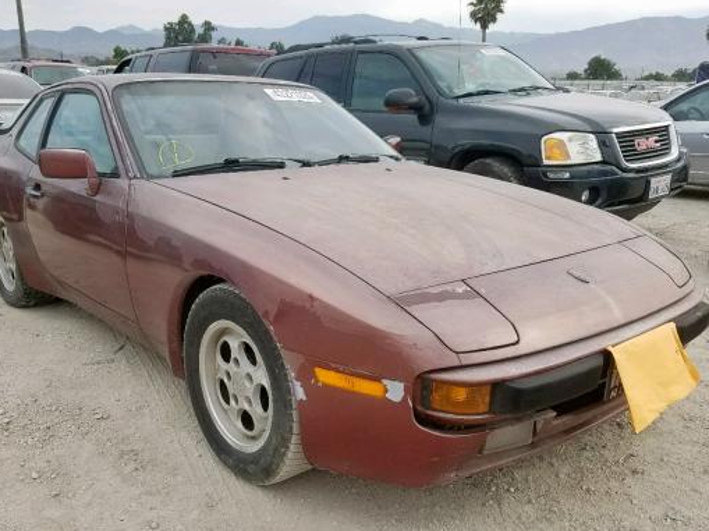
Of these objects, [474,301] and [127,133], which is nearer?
[474,301]

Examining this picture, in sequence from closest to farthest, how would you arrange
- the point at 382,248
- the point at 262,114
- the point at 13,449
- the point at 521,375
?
the point at 521,375, the point at 382,248, the point at 13,449, the point at 262,114

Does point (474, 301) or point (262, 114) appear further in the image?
point (262, 114)

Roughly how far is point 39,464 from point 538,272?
6.55ft

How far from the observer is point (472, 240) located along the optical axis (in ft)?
8.04

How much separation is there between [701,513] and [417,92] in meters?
4.19

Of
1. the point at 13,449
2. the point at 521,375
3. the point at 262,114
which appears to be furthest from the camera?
the point at 262,114

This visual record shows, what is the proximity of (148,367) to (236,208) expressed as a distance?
1339 millimetres

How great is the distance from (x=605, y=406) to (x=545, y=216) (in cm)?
86

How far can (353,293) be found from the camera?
2.04 m

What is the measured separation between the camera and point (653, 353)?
2225mm

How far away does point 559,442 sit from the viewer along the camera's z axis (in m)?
2.19

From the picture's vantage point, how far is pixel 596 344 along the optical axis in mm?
2100

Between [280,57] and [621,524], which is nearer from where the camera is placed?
[621,524]

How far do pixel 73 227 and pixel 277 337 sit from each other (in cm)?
164

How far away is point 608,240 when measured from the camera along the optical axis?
8.74ft

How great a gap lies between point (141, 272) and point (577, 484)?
6.12 feet

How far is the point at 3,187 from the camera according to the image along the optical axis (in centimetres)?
407

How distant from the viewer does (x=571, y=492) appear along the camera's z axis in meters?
2.45

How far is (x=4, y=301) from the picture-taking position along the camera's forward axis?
454 cm

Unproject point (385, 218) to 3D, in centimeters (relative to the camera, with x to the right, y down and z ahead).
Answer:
(11, -18, 258)

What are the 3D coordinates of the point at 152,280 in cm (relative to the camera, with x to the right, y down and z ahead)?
(-81, 6, 278)

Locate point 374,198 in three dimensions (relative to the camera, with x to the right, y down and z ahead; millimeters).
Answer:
(79, -270, 2819)
